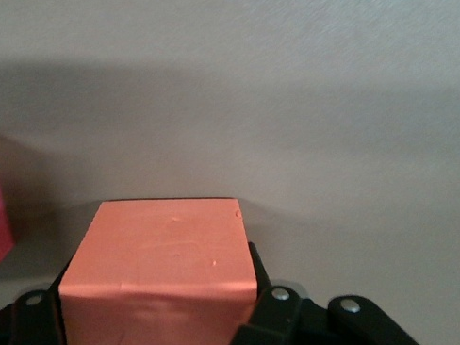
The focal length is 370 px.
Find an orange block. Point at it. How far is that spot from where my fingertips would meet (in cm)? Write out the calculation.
Where the fingertips would meet: pixel (167, 256), depth ≈ 16.4 cm
Orange block: pixel (158, 275), depth ≈ 11.1 cm
Forward = object depth − fingertip depth = 11.1 − 16.4 = -5.3 cm
Right of the fingertips ≈ 0.1 cm
Down from the fingertips ≈ -1.3 cm
Straight-line distance = √(forward² + right² + down²) = √((-5.3)² + 0.1² + (-1.3)²) = 5.5 cm
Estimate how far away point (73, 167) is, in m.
0.167
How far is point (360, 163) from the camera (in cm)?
16.5
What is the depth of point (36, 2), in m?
0.150
